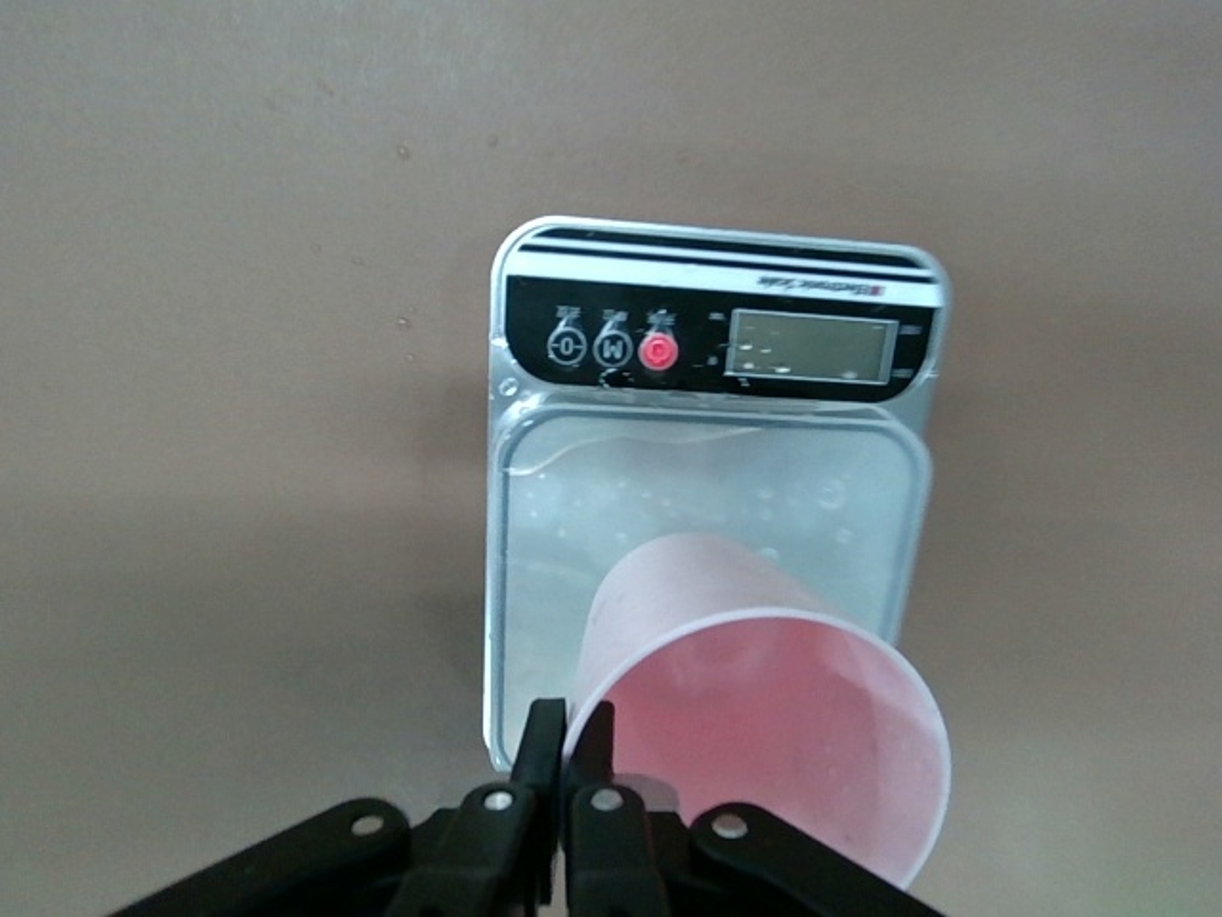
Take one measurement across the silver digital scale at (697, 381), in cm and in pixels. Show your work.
Actual size ≈ 14.3 cm
Edges: (489, 493), (924, 499)
Size in the image = √((924 − 489)² + (499 − 493)²) = 435 px
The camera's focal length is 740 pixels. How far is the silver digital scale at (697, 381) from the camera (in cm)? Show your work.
Distance = focal length × actual size / size in the image = 740 × 14.3 / 435 = 24.3 cm
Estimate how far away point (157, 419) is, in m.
0.249
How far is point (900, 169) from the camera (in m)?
0.245
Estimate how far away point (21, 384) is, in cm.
24.1
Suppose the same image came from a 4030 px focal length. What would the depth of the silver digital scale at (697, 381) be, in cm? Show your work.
Distance = focal length × actual size / size in the image = 4030 × 14.3 / 435 = 132.5 cm
